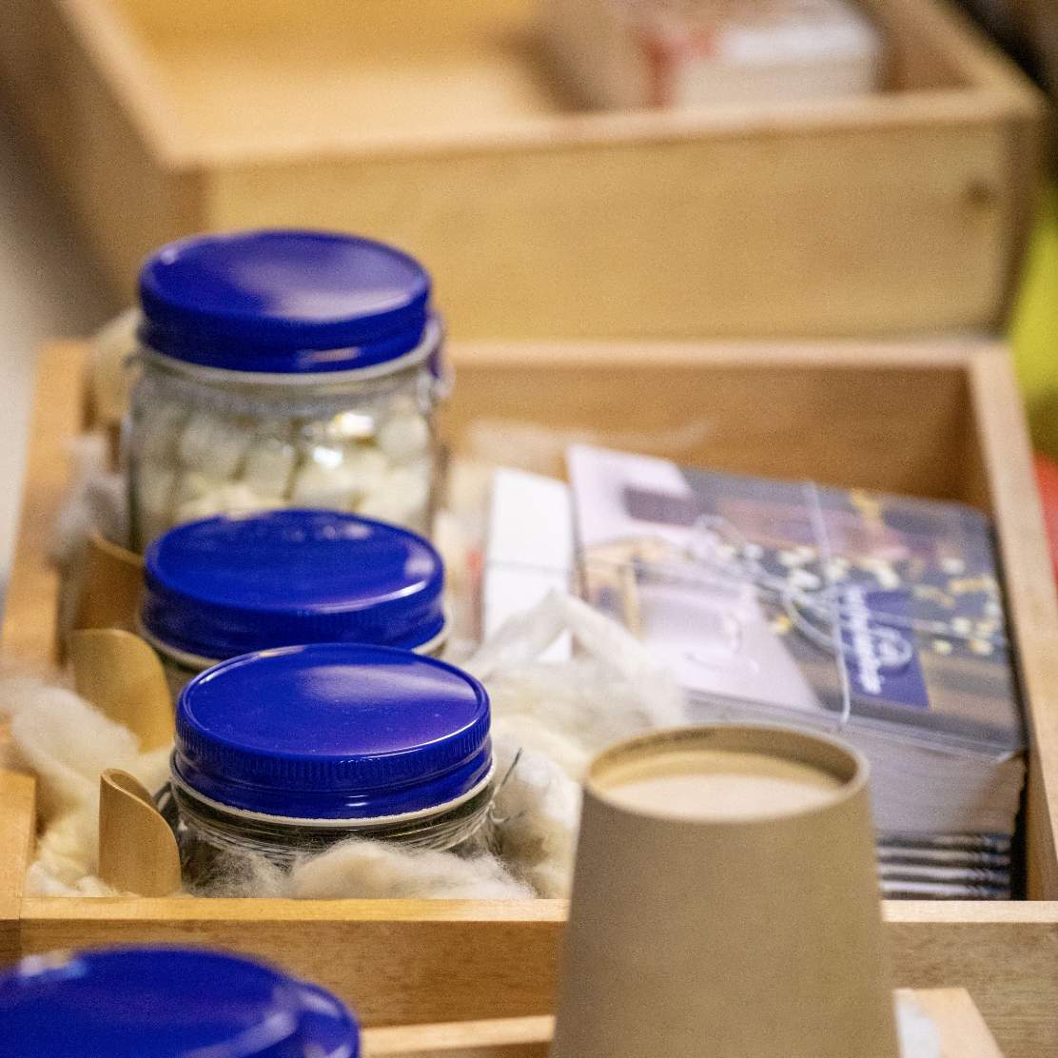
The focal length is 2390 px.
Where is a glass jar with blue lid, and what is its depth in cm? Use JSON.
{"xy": [327, 754], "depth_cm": 46.9}
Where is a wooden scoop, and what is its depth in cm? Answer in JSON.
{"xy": [134, 839], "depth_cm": 49.0}
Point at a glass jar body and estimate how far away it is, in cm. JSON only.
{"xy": [311, 837], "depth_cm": 47.9}
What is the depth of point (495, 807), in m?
0.516
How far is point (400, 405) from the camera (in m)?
0.620
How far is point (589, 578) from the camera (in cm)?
64.4
